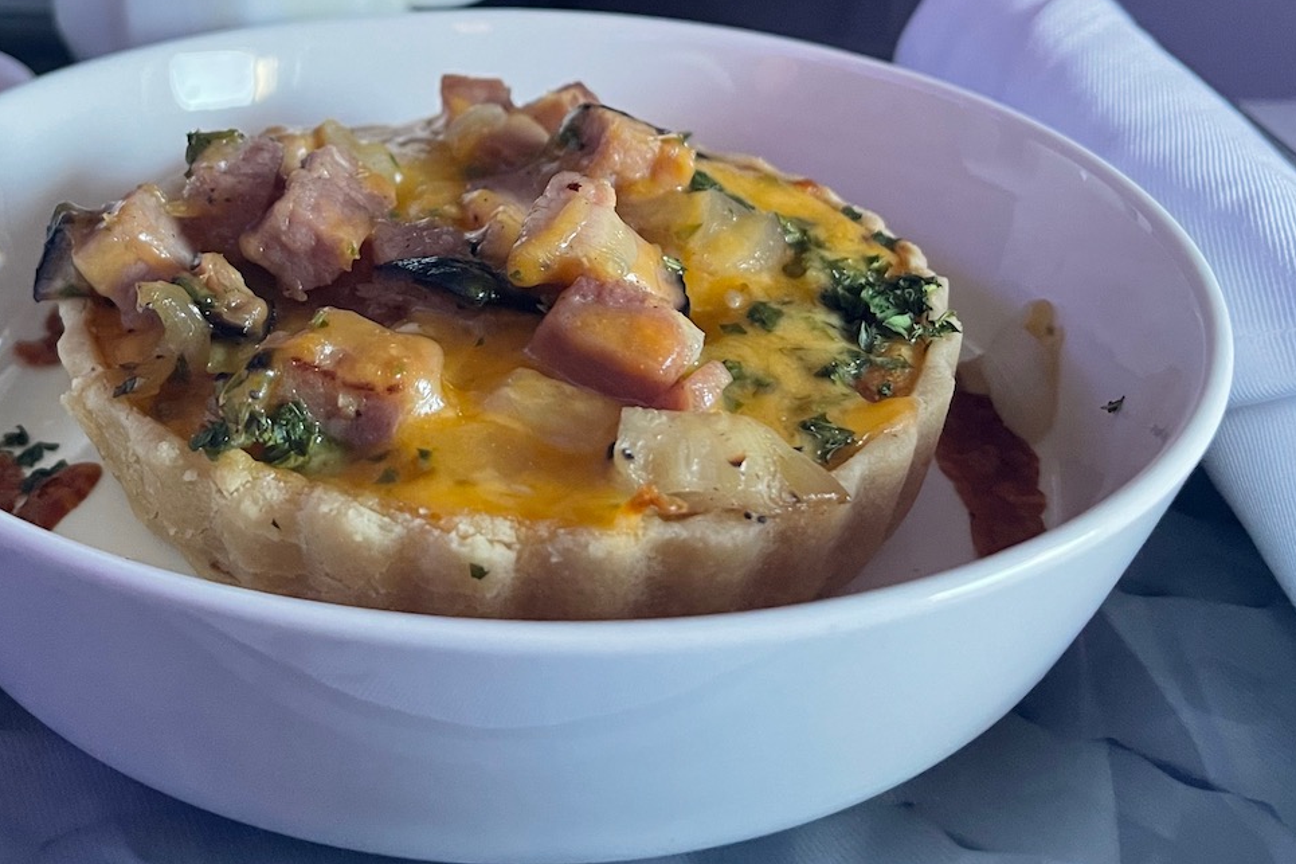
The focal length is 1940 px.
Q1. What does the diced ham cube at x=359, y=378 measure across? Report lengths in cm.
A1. 1.6 cm

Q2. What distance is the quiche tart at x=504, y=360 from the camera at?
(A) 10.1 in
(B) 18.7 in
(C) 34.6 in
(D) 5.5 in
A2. (A) 10.1 in

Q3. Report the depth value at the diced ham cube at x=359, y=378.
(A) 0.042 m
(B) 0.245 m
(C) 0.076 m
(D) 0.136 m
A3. (B) 0.245 m

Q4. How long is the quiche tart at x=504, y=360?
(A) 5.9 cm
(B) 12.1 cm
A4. (B) 12.1 cm

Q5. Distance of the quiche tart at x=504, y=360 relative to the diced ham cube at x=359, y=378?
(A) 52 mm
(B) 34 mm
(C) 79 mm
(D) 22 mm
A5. (D) 22 mm

